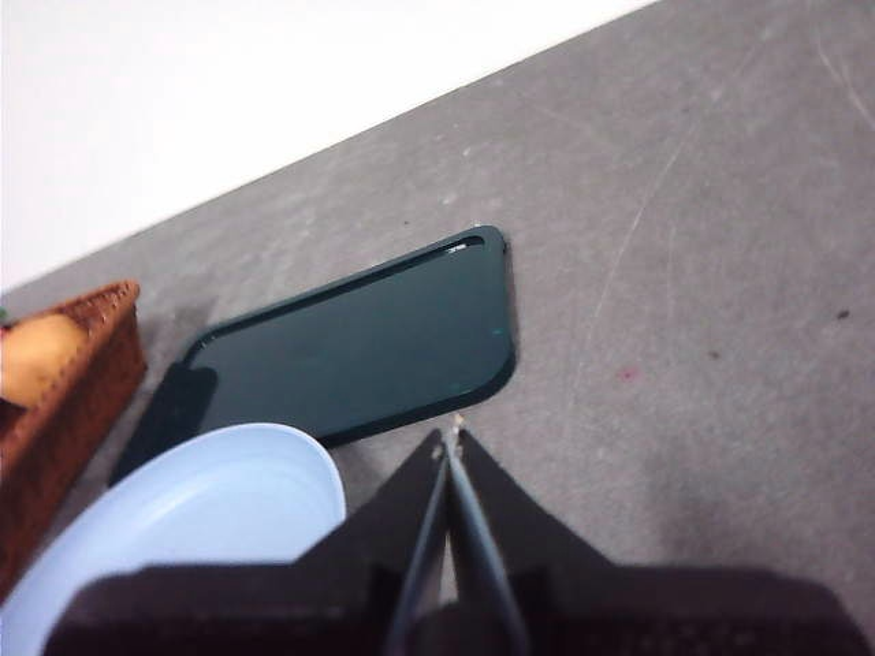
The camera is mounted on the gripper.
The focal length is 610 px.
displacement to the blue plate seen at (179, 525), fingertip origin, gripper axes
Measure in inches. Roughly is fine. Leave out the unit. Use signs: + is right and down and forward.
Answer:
[-6, 6, 6]
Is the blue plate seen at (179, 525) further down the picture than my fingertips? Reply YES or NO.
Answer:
YES
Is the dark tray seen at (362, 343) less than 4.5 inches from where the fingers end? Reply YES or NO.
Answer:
NO
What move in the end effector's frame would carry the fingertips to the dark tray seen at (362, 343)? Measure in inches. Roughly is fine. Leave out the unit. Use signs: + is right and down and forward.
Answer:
[-2, 3, 10]
